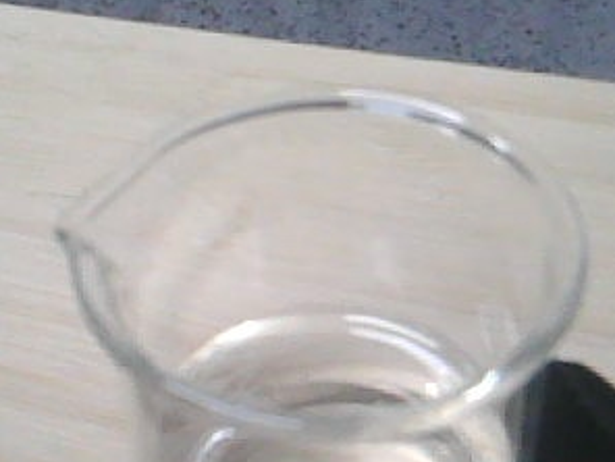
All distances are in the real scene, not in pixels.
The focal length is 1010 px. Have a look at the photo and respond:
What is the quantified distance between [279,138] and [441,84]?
49 mm

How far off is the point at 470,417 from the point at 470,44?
0.154 meters

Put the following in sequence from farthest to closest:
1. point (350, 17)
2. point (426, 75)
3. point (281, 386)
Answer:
point (350, 17) > point (426, 75) > point (281, 386)

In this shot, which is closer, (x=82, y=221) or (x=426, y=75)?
(x=82, y=221)

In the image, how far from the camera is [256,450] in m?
0.142

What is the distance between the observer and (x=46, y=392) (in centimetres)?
16.3

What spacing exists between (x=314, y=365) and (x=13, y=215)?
75mm

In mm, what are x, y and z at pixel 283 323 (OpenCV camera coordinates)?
(-4, 15, 164)

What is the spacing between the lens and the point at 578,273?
6.87 inches

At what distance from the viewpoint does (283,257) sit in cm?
17.4

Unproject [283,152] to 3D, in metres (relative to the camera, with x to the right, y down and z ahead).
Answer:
(-0.005, -0.015, 0.193)

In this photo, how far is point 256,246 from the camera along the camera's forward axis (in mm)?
174

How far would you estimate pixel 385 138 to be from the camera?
0.708 ft

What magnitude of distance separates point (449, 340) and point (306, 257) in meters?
0.028

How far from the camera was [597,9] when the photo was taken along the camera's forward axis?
0.289 meters

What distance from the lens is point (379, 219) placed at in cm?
18.9

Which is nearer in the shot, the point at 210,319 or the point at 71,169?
the point at 210,319

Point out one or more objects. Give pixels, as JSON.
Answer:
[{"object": "single clear glass beaker", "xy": [327, 394]}]
